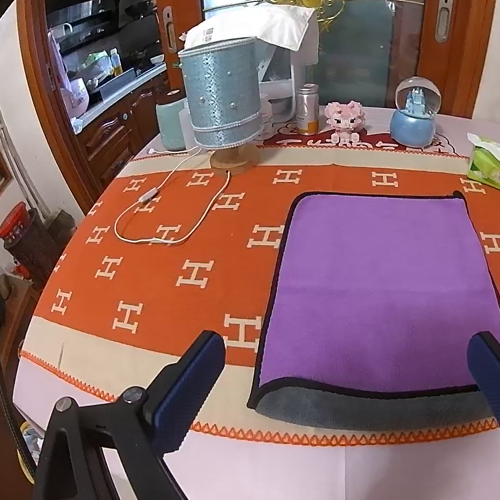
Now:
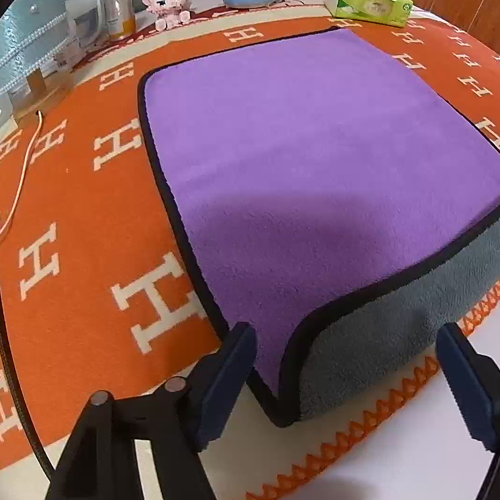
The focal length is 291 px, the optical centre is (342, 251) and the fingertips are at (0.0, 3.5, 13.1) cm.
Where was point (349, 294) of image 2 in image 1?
[315, 381]
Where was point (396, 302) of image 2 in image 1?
[334, 399]
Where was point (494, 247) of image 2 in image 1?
[423, 409]
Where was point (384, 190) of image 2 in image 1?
[384, 342]
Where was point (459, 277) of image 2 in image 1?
[386, 410]
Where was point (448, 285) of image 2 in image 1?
[373, 409]
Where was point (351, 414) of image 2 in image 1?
[288, 430]
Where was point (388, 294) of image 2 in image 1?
[332, 393]
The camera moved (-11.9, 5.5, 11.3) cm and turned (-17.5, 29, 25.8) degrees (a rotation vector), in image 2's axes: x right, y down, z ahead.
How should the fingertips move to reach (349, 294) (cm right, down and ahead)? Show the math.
Match in image 1: (315, 381)
Lens distortion: noticeable, but triangulation still works here
With the camera's turn undone = (315, 381) rotated by (17.5, -29, -25.8) degrees = (207, 329)
Shift in x = 207 - 349 = -142 px
Pixels from centre = 207 - 342 = -135 px
Depth = (focal length * move right - pixels from centre * move ahead) / shift = (291 * (-11.9) - (-135) * 11.3) / (-142) = (-3462.9 - (-1525.5)) / (-142) = -1937.4 / (-142) = 13.6 cm
Right of the camera = (x - centre x) * depth / focal length = (349 - 342) * 13.6 / 291 = 0.3 cm
Down from the camera = (y - centre y) * depth / focal length = (294 - 251) * 13.6 / 291 = 2.0 cm
Offset = (right, down, depth) - fingertips = (0.3, 2.0, 13.6) - (0.0, 3.5, 13.1) = (0.3, -1.5, 0.5) cm
Between the fingers? maybe
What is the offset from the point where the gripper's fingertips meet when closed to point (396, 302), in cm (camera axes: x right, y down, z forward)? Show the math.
Match in image 1: (334, 399)
Lens distortion: noticeable, but triangulation still works here
With the camera's turn undone = (334, 399) rotated by (17.5, -29, -25.8) degrees = (234, 331)
Shift in x = 234 - 396 = -162 px
Pixels from centre = 234 - 342 = -108 px
Depth = (focal length * move right - pixels from centre * move ahead) / shift = (291 * (-11.9) - (-108) * 11.3) / (-162) = (-3462.9 - (-1220.4)) / (-162) = -2242.5 / (-162) = 13.8 cm
Right of the camera = (x - centre x) * depth / focal length = (396 - 342) * 13.8 / 291 = 2.6 cm
Down from the camera = (y - centre y) * depth / focal length = (302 - 251) * 13.8 / 291 = 2.4 cm
Offset = (right, down, depth) - fingertips = (2.6, 2.4, 13.8) - (0.0, 3.5, 13.1) = (2.6, -1.1, 0.7) cm
Between the fingers? maybe
